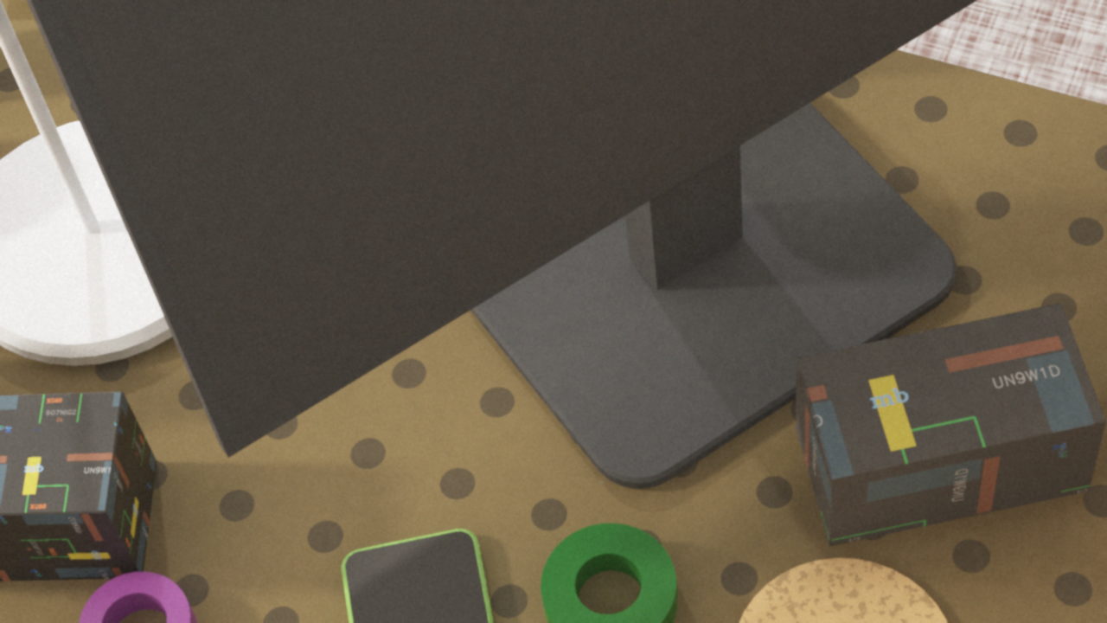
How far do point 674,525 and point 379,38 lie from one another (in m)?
0.338

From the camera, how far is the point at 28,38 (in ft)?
4.318

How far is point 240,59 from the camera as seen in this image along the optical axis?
842 millimetres

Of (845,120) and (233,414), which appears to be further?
(845,120)

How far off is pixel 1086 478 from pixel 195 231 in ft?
1.496

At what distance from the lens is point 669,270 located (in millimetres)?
1167

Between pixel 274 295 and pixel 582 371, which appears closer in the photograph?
pixel 274 295

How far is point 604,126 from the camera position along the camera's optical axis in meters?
1.017

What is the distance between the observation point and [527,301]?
1177 millimetres

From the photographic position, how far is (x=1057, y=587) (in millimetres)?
1077

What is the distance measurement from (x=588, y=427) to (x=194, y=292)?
0.895ft

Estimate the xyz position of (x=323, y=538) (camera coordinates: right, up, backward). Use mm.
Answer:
(-114, -113, -1125)

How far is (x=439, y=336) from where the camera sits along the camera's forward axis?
1.182 meters

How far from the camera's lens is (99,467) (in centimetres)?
107.4

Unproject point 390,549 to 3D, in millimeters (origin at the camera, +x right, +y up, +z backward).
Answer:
(-80, -116, -1109)

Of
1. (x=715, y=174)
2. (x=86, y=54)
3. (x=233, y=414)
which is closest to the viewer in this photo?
(x=86, y=54)

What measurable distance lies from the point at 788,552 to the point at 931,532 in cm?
7.0

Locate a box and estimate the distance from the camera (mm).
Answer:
(947, 423), 1049 mm
